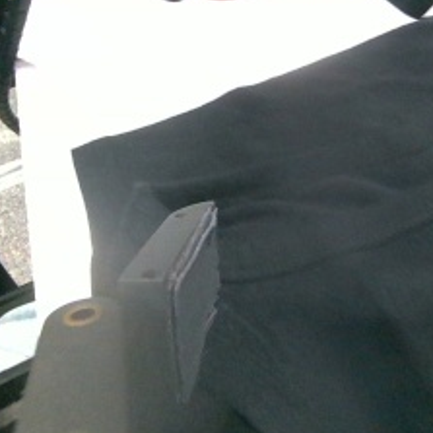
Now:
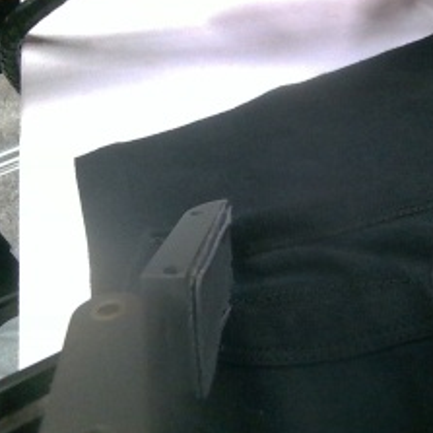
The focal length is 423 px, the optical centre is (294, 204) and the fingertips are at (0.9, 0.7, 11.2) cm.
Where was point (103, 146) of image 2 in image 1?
[95, 139]
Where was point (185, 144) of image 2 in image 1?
[168, 137]
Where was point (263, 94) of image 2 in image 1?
[225, 93]
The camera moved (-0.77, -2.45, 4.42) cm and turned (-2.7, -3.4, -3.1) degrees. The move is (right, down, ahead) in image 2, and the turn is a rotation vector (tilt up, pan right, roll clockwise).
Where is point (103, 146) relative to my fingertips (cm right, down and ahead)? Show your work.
In image 1: (95, 139)
Lens distortion: small
Without the rotation = (95, 139) rotated by (2.7, 3.4, 3.1) degrees = (127, 110)
Disparity in y = 110 - 146 = -36 px
Pixels from centre = 110 - 204 = -94 px
Depth = (focal length · move down - pixels from centre · move ahead) / disparity = (423 · (-2.45) - (-94) · 4.42) / (-36) = (-1036.35 - (-415.48)) / (-36) = -620.87 / (-36) = 17.2 cm
Right of the camera = (x - centre x) · depth / focal length = (103 - 294) · 17.2 / 423 = -7.8 cm
Down from the camera = (y - centre y) · depth / focal length = (146 - 204) · 17.2 / 423 = -2.4 cm
From the fingertips = (right, down, depth) - fingertips = (-7.8, -2.4, 17.2) - (0.9, 0.7, 11.2) = (-8.7, -3.1, 6.0) cm
Between the fingers? no
